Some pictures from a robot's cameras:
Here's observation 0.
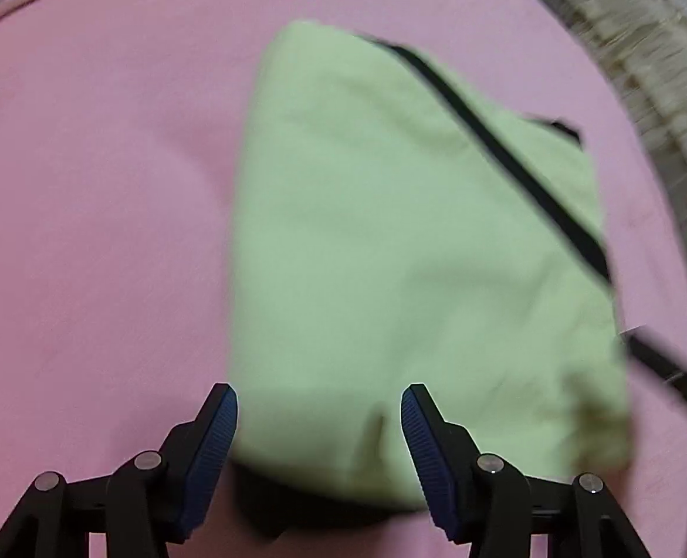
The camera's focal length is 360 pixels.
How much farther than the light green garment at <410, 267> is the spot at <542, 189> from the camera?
I'd say 0.064 m.

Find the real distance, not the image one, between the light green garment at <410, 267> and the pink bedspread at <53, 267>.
Somewhere around 0.207 m.

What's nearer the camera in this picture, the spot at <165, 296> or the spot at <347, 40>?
The closer one is the spot at <165, 296>.

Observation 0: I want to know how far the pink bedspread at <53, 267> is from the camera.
Estimated at 0.165 m.

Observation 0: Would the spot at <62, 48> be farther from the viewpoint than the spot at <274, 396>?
Yes.

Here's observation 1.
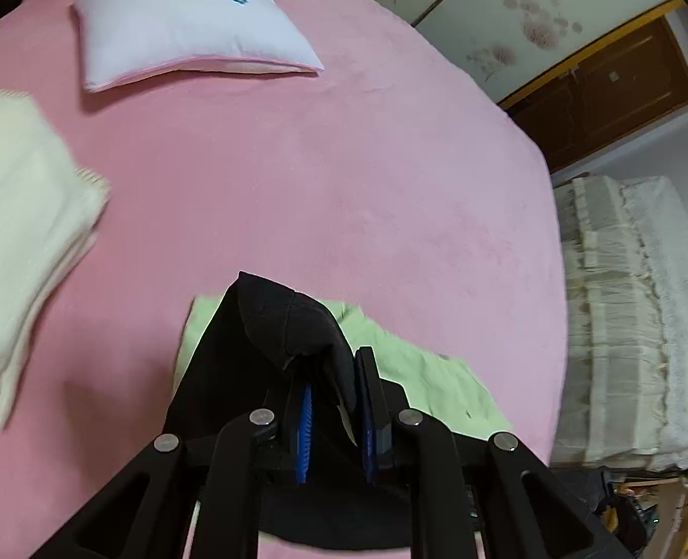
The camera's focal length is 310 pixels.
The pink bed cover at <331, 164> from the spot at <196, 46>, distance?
I'd say 0.271 m.

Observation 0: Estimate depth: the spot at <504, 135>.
Roughly 0.249 m.

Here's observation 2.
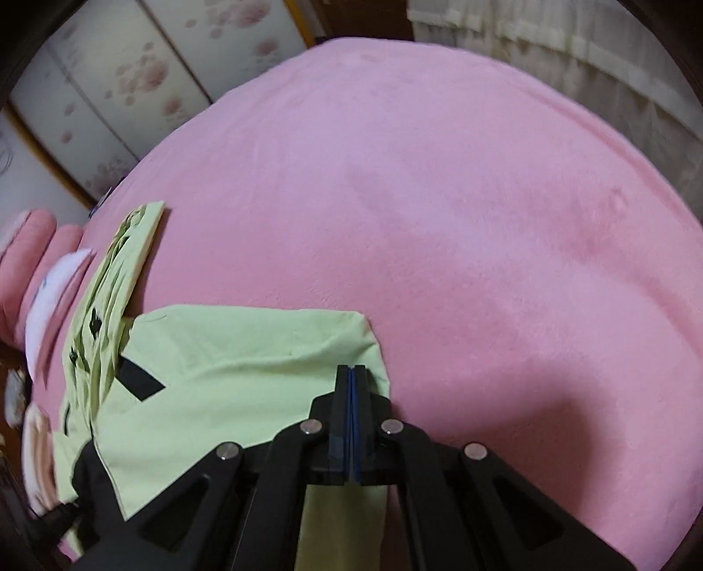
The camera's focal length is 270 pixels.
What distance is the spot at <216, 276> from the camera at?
0.197 m from the camera.

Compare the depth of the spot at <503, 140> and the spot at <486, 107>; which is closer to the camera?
The spot at <503, 140> sits closer.

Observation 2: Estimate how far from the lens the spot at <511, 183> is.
It's about 0.150 m away.

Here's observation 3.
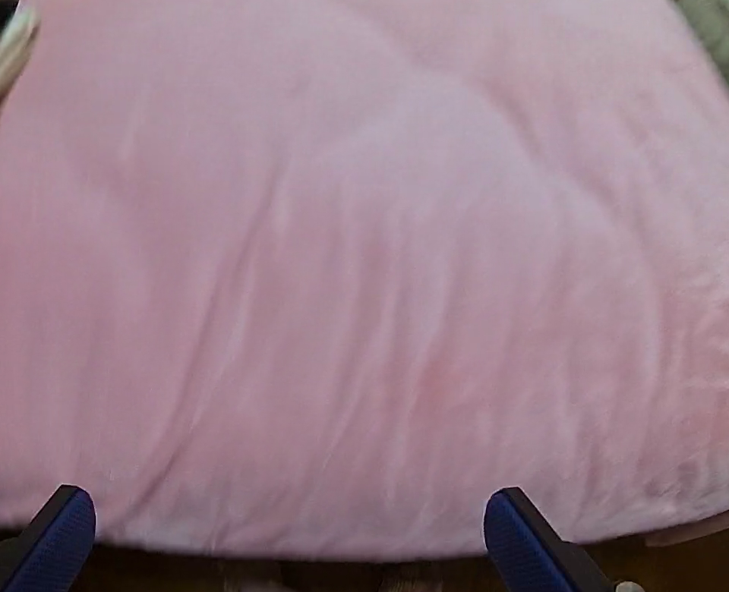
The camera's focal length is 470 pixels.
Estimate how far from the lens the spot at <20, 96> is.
0.385 m.

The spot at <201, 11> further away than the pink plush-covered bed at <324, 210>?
Yes.

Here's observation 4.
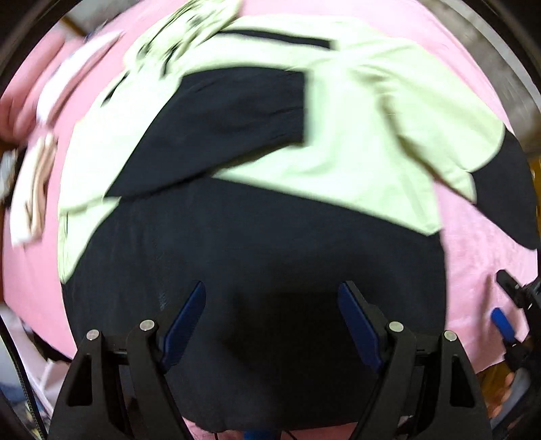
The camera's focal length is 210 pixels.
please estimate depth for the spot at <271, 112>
0.194 m or so.

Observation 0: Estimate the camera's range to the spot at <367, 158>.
Around 0.194 m.

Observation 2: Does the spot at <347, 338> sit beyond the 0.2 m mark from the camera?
No.

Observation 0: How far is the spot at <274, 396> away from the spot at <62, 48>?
Somewhere around 0.402 m.

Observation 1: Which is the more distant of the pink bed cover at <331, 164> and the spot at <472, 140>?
The spot at <472, 140> is further away.

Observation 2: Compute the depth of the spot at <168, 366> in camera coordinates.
I'd say 0.155 m.

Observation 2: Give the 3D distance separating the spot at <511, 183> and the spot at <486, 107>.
Estimated: 0.131 m.

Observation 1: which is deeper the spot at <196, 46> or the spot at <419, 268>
I think the spot at <419, 268>.

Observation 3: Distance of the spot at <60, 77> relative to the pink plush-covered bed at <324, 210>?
About 0.349 m.

